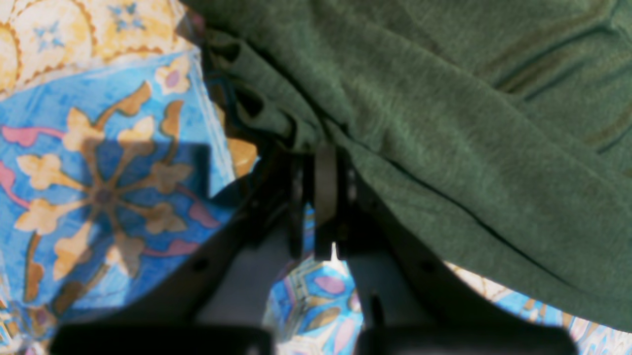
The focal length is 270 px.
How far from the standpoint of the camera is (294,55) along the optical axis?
0.355 ft

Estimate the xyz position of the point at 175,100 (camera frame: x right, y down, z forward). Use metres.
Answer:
(-0.059, -0.032, 0.108)

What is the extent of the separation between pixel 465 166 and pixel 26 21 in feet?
0.625

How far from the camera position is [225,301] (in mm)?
61

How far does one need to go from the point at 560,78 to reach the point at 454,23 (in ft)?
0.244

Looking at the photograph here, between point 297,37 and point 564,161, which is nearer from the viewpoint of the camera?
point 297,37

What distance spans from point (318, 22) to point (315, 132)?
48mm

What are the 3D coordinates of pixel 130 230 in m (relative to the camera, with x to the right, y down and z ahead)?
(-0.075, 0.020, 0.105)

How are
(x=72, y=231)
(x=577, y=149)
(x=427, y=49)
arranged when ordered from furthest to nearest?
1. (x=577, y=149)
2. (x=427, y=49)
3. (x=72, y=231)

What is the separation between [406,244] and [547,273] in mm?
151

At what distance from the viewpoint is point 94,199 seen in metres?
0.101

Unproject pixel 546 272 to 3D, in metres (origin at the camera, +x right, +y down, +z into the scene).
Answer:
(0.136, 0.056, 0.160)

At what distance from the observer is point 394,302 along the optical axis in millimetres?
67

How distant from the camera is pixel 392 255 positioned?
67 millimetres

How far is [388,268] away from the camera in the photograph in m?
0.069

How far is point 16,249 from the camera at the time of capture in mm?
94

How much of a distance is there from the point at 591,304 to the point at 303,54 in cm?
23.5

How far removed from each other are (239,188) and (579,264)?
0.205m

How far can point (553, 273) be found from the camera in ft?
0.520

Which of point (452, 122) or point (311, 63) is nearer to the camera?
point (311, 63)

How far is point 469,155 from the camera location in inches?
5.41

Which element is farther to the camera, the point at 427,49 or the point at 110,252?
the point at 427,49

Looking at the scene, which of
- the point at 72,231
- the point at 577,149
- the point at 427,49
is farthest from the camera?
the point at 577,149
